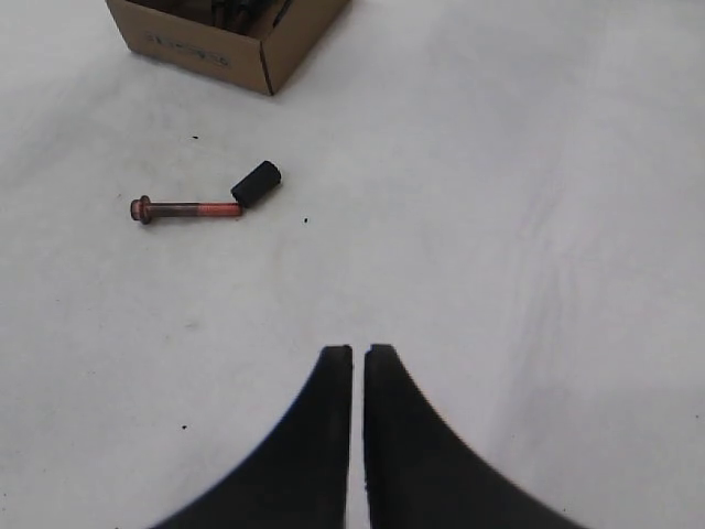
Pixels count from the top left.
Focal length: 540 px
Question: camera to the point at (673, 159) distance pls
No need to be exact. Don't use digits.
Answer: Thirty-eight centimetres

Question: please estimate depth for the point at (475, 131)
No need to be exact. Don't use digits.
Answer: Forty centimetres

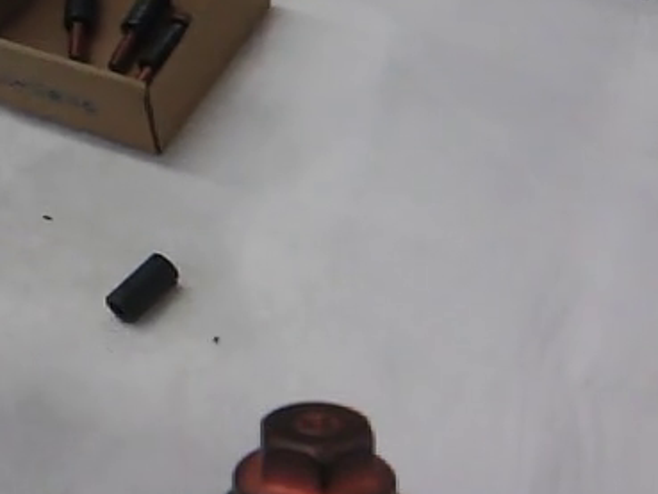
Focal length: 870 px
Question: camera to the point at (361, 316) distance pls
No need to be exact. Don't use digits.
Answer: Forty-two centimetres

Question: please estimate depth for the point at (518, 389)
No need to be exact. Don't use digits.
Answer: Forty centimetres

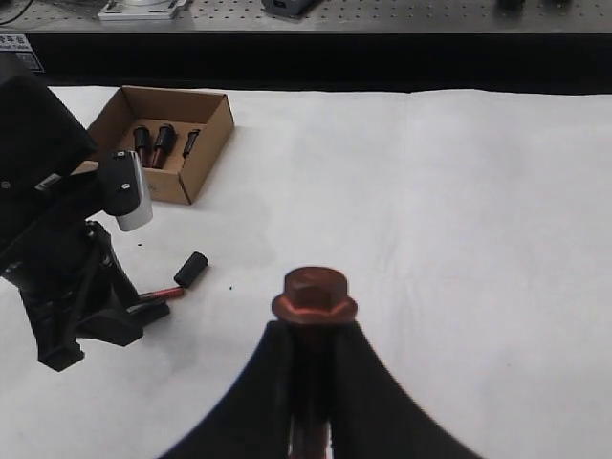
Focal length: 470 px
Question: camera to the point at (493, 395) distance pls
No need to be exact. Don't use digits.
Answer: Thirty-eight centimetres

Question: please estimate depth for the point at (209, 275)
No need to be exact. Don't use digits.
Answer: Forty-seven centimetres

